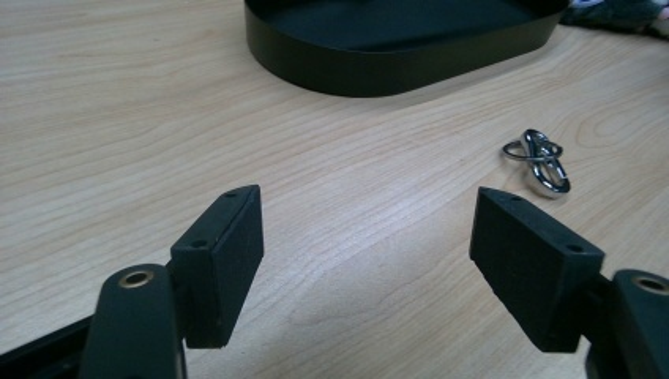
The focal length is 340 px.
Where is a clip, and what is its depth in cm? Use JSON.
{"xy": [551, 185], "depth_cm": 17.4}
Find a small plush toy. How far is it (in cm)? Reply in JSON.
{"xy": [638, 16], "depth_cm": 31.6}
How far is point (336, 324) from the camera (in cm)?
12.7
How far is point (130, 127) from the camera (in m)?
0.184
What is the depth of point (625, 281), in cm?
6.1
